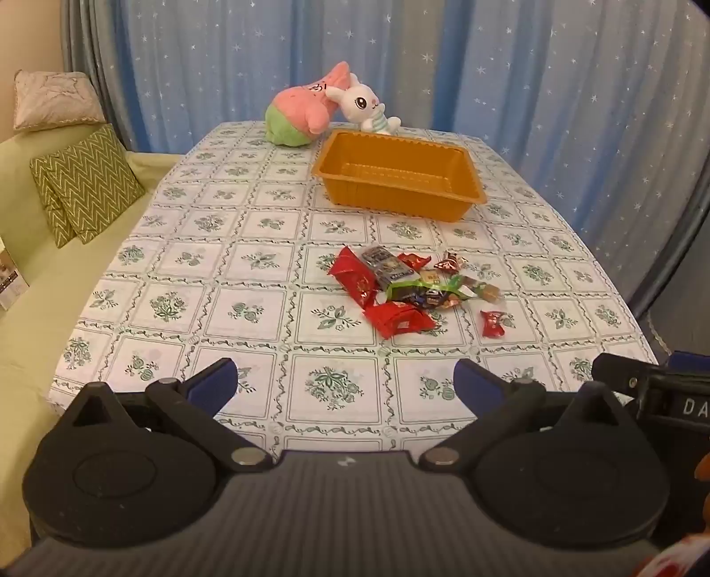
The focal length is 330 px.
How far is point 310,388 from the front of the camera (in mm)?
299

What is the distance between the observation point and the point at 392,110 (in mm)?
915

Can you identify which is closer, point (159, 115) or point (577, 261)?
point (577, 261)

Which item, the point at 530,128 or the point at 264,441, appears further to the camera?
the point at 530,128

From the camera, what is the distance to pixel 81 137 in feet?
2.962

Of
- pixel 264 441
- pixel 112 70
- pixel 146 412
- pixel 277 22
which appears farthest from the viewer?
pixel 112 70

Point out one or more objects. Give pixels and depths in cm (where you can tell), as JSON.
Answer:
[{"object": "orange tray", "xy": [466, 195]}, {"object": "white rabbit plush", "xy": [366, 104], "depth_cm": 67.2}, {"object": "table", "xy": [249, 275], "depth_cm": 40.1}]

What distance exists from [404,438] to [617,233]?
133.2 cm

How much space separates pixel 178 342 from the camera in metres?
0.320

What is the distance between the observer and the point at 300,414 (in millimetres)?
278

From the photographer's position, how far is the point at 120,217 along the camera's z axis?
106.0 cm

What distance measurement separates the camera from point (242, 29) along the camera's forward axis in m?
0.824

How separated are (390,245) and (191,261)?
0.910ft

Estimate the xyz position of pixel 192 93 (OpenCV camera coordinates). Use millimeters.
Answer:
(-589, -720, 1024)

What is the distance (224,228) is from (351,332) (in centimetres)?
26.1

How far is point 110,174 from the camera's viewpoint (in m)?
1.003

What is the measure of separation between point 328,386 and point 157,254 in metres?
0.310

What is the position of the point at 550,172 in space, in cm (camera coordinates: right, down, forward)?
(69.7, -37.1, 93.2)
